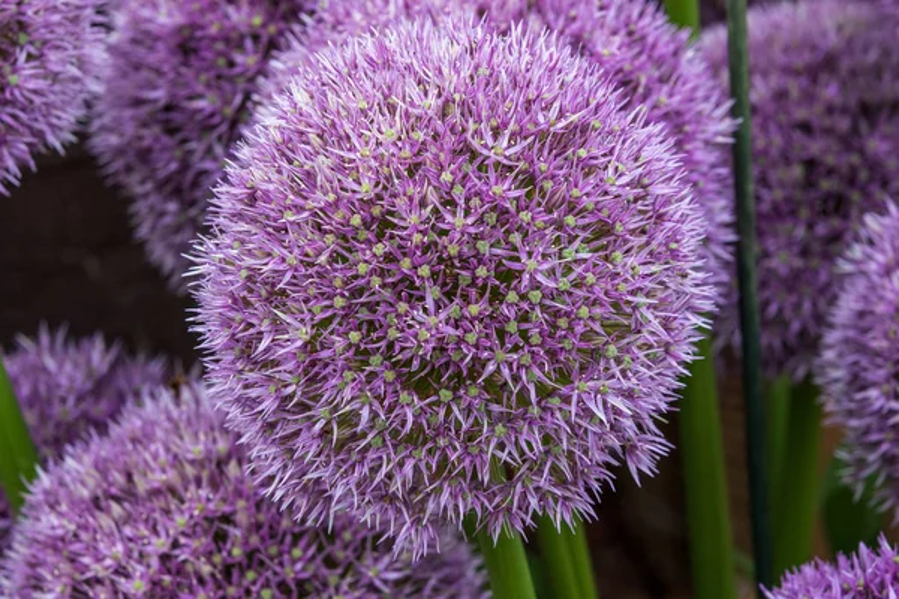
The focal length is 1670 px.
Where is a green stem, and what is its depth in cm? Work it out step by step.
Pixel: (799, 481)
Edge pixels: (788, 568), (808, 382)
Size in the image = √((808 - 788)² + (568 - 382)²) = 187 px
Physical size ≈ 7.0 cm
Depth = focal length × physical size / size in the image = 1670 × 7.0 / 187 = 62.5 cm
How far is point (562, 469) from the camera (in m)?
0.42
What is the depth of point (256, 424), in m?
0.43
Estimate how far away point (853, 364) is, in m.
0.53
